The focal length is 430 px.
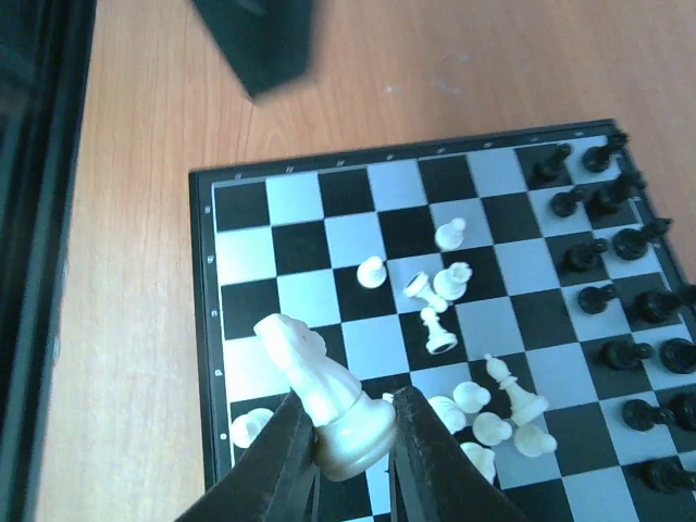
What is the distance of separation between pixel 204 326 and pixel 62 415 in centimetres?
9.1

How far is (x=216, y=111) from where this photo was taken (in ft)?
0.967

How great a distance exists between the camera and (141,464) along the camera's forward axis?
0.727 ft

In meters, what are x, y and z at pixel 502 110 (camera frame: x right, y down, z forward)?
(0.111, -0.107, 0.304)

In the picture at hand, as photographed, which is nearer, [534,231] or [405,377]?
[405,377]

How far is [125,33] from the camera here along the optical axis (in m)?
0.315

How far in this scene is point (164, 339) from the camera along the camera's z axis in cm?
24.3

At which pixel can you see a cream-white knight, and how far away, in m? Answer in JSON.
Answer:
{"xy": [317, 371], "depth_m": 0.075}

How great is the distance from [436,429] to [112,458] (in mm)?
219

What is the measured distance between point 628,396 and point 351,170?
7.85 inches

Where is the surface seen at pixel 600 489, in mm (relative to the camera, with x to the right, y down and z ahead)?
(125, 114, 210)

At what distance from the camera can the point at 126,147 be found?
28.3cm

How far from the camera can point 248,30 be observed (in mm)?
81

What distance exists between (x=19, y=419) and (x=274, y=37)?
0.258 m

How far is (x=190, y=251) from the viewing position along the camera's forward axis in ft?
0.854

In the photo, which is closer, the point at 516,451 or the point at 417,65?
the point at 516,451

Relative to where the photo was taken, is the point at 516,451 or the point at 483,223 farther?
the point at 483,223

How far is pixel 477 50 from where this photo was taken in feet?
1.055
